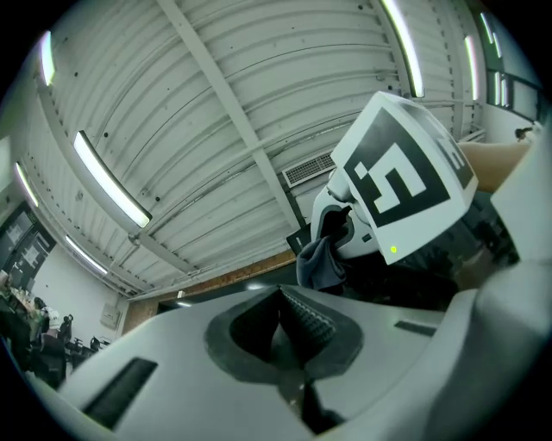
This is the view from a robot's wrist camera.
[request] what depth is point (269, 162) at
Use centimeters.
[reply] 100.8 cm
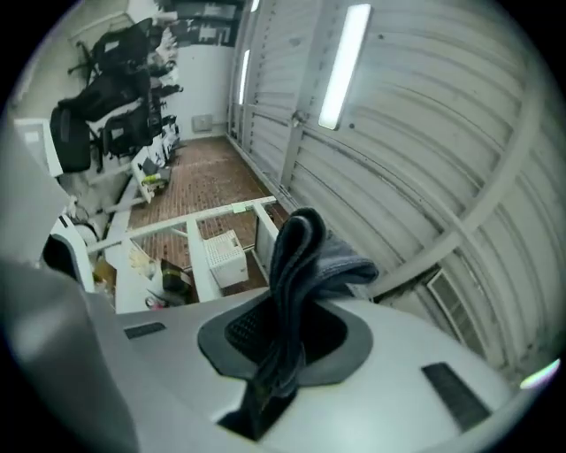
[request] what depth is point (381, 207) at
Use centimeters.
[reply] 111.9 cm
